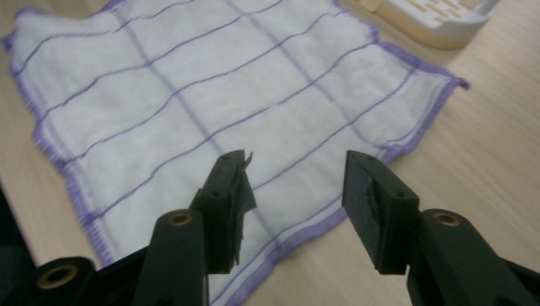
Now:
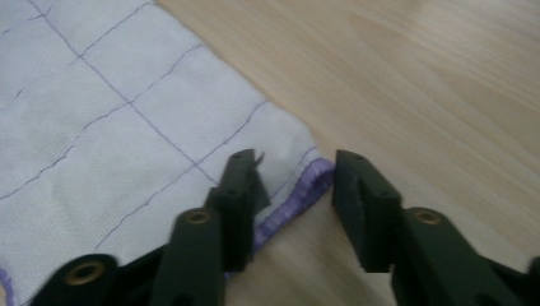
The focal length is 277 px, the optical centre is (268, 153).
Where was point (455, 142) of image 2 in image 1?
[453, 171]
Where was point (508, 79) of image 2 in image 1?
[489, 136]
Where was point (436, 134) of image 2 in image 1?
[441, 164]
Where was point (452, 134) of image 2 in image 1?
[452, 166]
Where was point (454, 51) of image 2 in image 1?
[455, 112]
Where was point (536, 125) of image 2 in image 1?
[503, 168]
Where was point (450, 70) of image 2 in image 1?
[452, 124]
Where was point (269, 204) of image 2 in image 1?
moved
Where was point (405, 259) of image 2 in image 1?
on the gripper
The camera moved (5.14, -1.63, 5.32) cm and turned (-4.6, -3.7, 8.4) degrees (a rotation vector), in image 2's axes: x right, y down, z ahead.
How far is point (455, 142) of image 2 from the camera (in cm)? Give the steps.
Same point in image 1: (453, 171)
Lens distortion: small
Without the rotation = (453, 171) rotated by (4.6, 3.7, -8.4) degrees = (479, 119)
Disparity in x = 479 - 455 = 24 px
Pixels from centre = 479 - 268 = 211 px
Depth = (focal length * move right - pixels from centre * move ahead) / disparity = (277 * 5.14 - 211 * 5.32) / 24 = (1423.78 - 1122.52) / 24 = 301.26 / 24 = 12.6 cm
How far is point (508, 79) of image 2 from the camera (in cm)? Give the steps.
Same point in image 1: (489, 136)
Lens distortion: small
Without the rotation = (489, 136) rotated by (4.6, 3.7, -8.4) degrees = (516, 76)
Disparity in x = 516 - 508 = 8 px, too small to triangulate
Depth: about 12.8 cm
